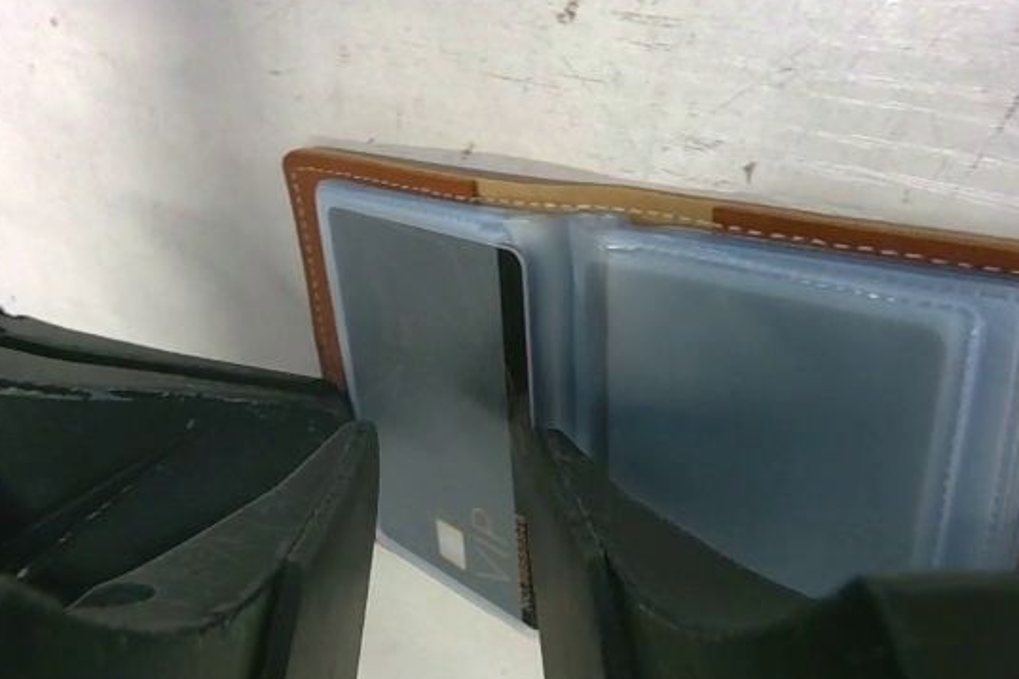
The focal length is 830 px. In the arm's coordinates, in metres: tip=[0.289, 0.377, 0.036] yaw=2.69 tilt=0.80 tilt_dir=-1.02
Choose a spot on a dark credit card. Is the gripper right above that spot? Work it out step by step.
Dark credit card: pixel (418, 342)
Going straight down, the gripper lands at: (500, 407)
Gap right in the image ≈ -0.023 m
Gap up in the image ≈ 0.007 m
Image right, in the arm's axes = (cos(yaw), sin(yaw)) = (cos(2.69), sin(2.69)) = (-0.900, 0.436)
Image up, in the arm's axes = (-sin(yaw), cos(yaw)) = (-0.436, -0.900)
Move = gap right × image right + gap up × image up = -0.023 × (-0.900, 0.436) + 0.007 × (-0.436, -0.900) = (0.018, -0.016) m
Goal = tip + move = (0.289, 0.377) + (0.018, -0.016) = (0.307, 0.361) m
Length of the move = √(0.018² + (-0.016)²) = 0.024 m
Lined up (within 0.02 m)? 0.024 ≥ 0.02, so no
